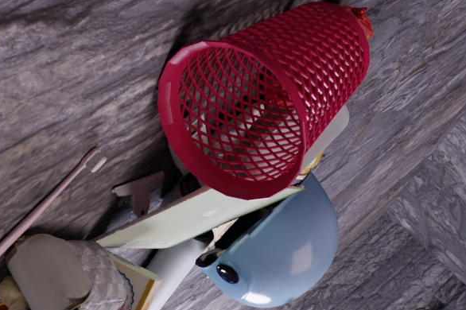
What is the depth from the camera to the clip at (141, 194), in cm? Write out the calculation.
Edges: (112, 192), (164, 175)
Real span across the line of sight: about 7.3 cm
Span in the image = sqrt((164 - 112)^2 + (192 - 175)^2) = 55 px
Focal length: about 730 px
Distance = focal length * real span / span in the image = 730 * 7.3 / 55 = 96.9 cm
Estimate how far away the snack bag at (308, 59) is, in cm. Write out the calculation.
Edges: (248, 34), (372, 33)
Real span across the line of sight: about 17.1 cm
Span in the image = sqrt((372 - 248)^2 + (34 - 33)^2) = 124 px
Distance = focal length * real span / span in the image = 730 * 17.1 / 124 = 100.7 cm
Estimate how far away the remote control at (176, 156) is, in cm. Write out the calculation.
Edges: (194, 119), (183, 175)
Real span across the line of sight: about 7.5 cm
Span in the image = sqrt((194 - 183)^2 + (175 - 119)^2) = 57 px
Distance = focal length * real span / span in the image = 730 * 7.5 / 57 = 96.1 cm
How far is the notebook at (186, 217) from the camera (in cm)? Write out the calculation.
Edges: (97, 242), (302, 189)
Real span across the line of sight: about 28.6 cm
Span in the image = sqrt((302 - 97)^2 + (242 - 189)^2) = 212 px
Distance = focal length * real span / span in the image = 730 * 28.6 / 212 = 98.5 cm
